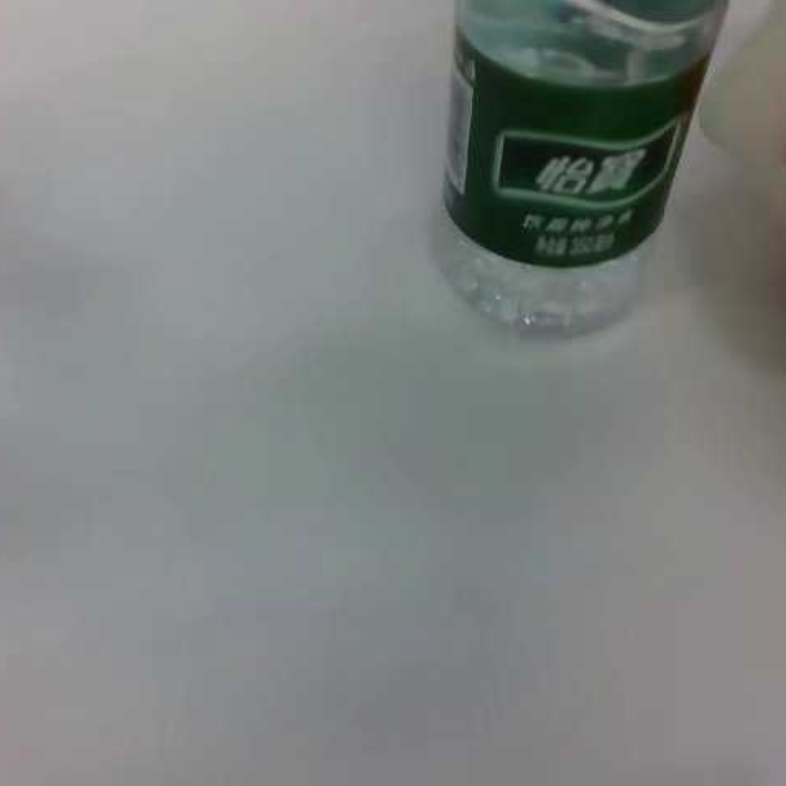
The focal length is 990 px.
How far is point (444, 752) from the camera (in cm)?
20.9
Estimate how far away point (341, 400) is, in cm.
26.6
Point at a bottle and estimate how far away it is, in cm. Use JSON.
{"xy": [576, 87], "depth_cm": 21.3}
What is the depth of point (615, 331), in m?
0.277
